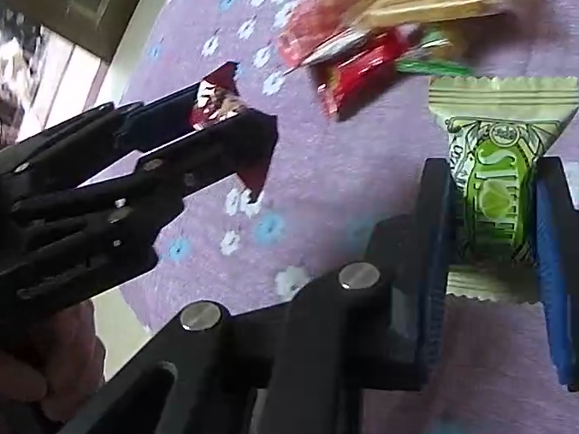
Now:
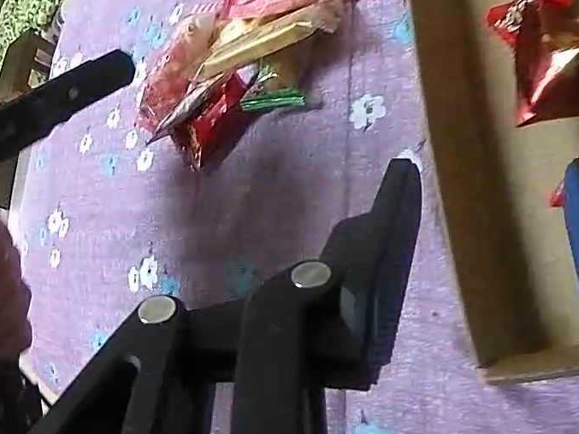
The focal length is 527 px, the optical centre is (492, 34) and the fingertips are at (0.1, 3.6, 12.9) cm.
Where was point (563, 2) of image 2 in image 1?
out of view
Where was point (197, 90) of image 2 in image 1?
[350, 35]
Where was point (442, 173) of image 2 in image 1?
out of view
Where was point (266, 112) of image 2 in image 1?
[421, 76]
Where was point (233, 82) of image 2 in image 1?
[392, 35]
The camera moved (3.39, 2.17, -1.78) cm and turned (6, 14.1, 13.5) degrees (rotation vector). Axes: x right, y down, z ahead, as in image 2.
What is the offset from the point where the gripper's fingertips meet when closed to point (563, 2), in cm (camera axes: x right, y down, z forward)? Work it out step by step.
Match in image 1: out of view, so can't triangulate
Depth: about 21.1 cm
Right of the camera = (x - centre x) * depth / focal length = (563 - 492) * 21.1 / 527 = 2.8 cm
Down from the camera = (y - centre y) * depth / focal length = (2 - 34) * 21.1 / 527 = -1.3 cm
From the fingertips = (right, down, depth) - fingertips = (2.8, -1.3, 21.1) - (0.1, 3.6, 12.9) = (2.7, -4.9, 8.2) cm
If I closed now, would that point be between the fingertips? no
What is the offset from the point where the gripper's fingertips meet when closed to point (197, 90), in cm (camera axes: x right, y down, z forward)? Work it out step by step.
Match in image 1: (350, 35)
Lens distortion: too large to triangulate
Depth: about 27.0 cm
Right of the camera: about -17.1 cm
Down from the camera: about 3.3 cm
From the fingertips = (right, down, depth) - fingertips = (-17.1, 3.3, 27.0) - (0.1, 3.6, 12.9) = (-17.2, -0.3, 14.1) cm
If I closed now, would that point be between the fingertips? no
